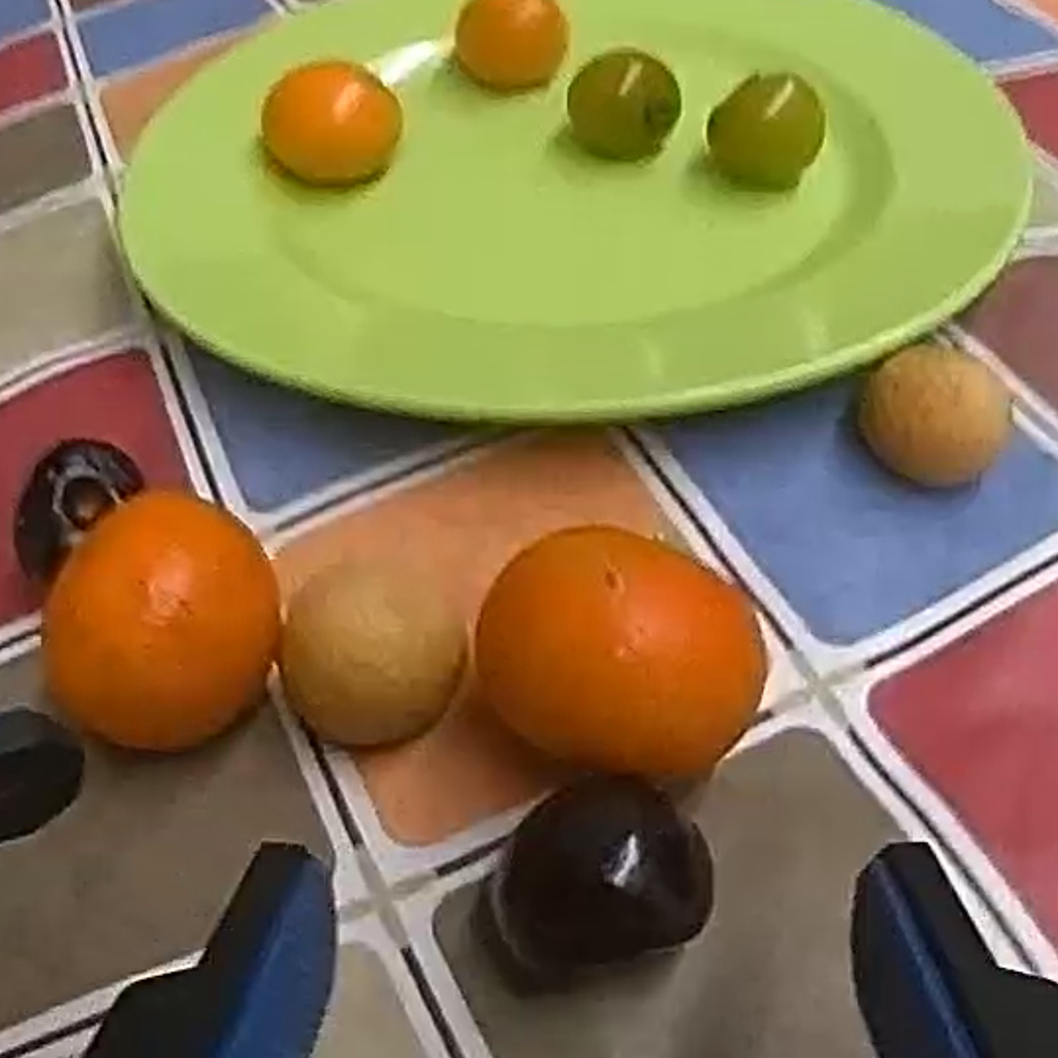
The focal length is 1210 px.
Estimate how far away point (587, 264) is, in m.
0.264
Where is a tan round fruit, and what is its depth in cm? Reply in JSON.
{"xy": [373, 646], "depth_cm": 17.4}
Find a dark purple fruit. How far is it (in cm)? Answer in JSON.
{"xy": [601, 868], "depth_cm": 15.0}
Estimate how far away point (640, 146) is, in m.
0.287
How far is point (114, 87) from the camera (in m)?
0.355
